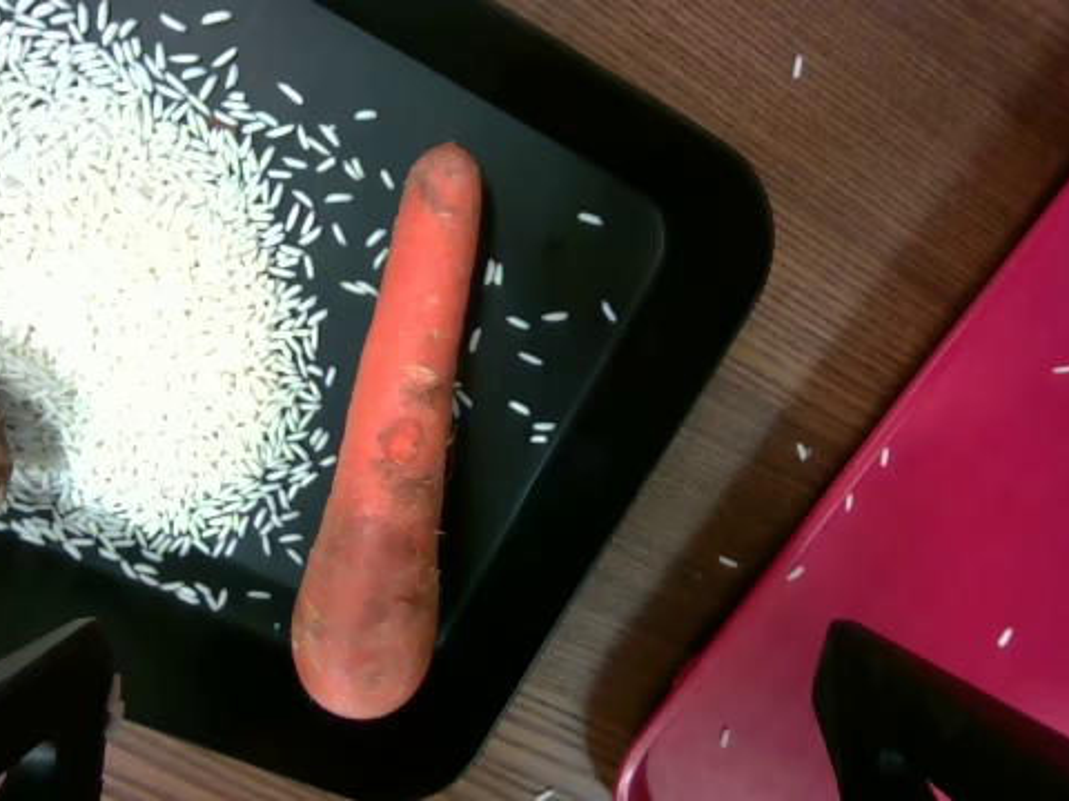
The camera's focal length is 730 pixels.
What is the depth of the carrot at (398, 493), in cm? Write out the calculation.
Actual size ≈ 14.5 cm
Edge pixels: (343, 715), (478, 173)
Size in pixels = sqrt((478 - 343)^2 + (715 - 173)^2) = 559 px
Depth = focal length * actual size / size in pixels = 730 * 14.5 / 559 = 18.9 cm
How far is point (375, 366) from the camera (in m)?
0.182
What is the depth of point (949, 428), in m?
0.220
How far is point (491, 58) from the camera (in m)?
0.167
